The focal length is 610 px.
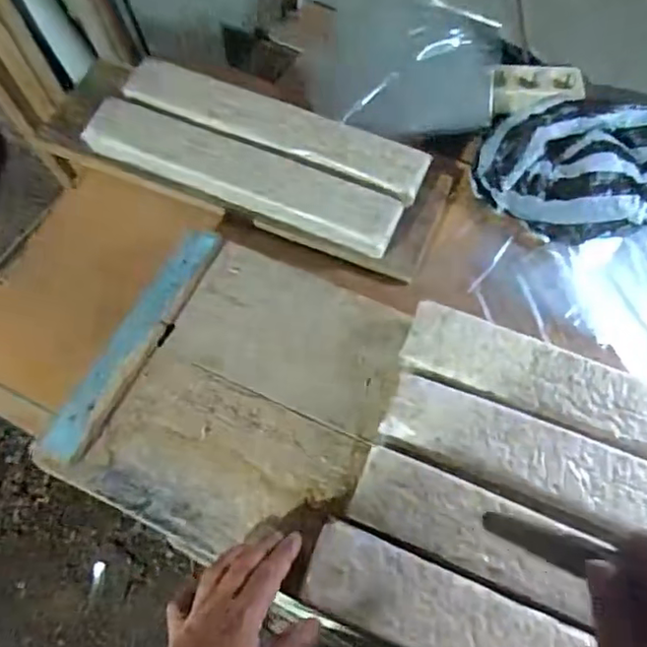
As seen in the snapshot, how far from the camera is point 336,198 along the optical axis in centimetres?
67.3

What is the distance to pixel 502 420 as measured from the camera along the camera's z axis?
0.538 m

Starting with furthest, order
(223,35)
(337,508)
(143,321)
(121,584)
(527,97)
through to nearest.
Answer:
(121,584) > (223,35) > (527,97) > (143,321) > (337,508)

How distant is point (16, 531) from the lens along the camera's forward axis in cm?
137.3

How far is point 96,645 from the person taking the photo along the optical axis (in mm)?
1229

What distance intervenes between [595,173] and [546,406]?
30.6cm

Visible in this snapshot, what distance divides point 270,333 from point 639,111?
0.549 metres

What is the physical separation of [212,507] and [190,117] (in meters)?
0.451

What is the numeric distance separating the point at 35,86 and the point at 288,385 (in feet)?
3.552

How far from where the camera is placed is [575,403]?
1.809 ft

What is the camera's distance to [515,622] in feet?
1.525

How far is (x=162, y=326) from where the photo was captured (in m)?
0.608

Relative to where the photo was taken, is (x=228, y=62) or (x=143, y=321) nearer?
(x=143, y=321)

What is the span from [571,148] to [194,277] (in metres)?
0.475

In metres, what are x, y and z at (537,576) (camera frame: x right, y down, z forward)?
(0.167, 0.197, 0.472)

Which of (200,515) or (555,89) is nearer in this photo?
(200,515)

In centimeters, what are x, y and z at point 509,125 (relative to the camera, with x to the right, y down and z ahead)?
(21.9, -23.3, 71.3)

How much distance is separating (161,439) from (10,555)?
1.020 m

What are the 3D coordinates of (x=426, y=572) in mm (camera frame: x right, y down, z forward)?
(81, 195, 475)

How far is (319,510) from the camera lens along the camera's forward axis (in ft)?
1.756

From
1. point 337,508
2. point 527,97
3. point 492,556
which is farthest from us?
point 527,97

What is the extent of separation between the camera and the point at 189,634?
1.409 ft

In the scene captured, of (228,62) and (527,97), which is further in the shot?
(228,62)
